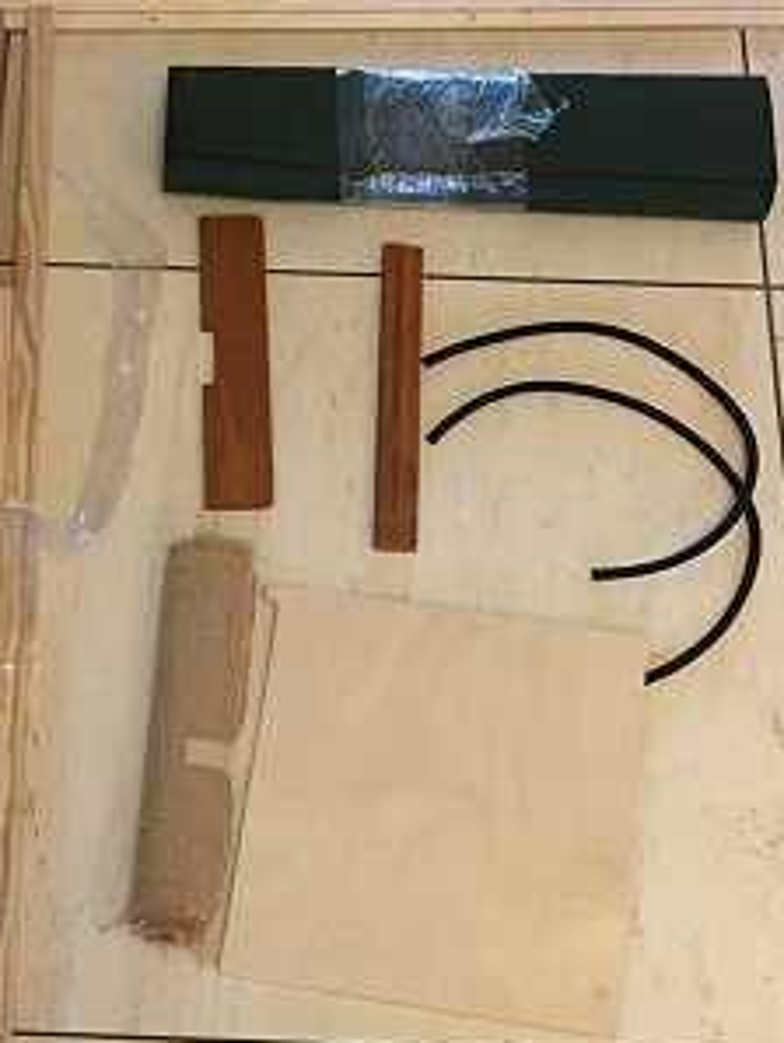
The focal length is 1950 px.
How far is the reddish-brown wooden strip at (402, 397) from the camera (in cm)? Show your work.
Edges: (404, 244), (394, 554)
True span ~ 23.0 cm
Span in the image = sqrt((404 - 394)**2 + (554 - 244)**2) = 310 px
Distance = focal length * true span / span in the image = 1950 * 23.0 / 310 = 144.7 cm
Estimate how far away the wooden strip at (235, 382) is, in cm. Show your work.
Edges: (234, 214), (239, 512)
True span ~ 22.4 cm
Span in the image = sqrt((239 - 234)**2 + (512 - 214)**2) = 298 px
Distance = focal length * true span / span in the image = 1950 * 22.4 / 298 = 146.6 cm
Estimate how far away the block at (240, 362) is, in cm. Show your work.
Edges: (233, 213), (239, 512)
True span ~ 22.5 cm
Span in the image = sqrt((239 - 233)**2 + (512 - 213)**2) = 299 px
Distance = focal length * true span / span in the image = 1950 * 22.5 / 299 = 146.7 cm
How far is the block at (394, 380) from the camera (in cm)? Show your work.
Edges: (404, 244), (394, 554)
True span ~ 23.0 cm
Span in the image = sqrt((404 - 394)**2 + (554 - 244)**2) = 310 px
Distance = focal length * true span / span in the image = 1950 * 23.0 / 310 = 144.7 cm
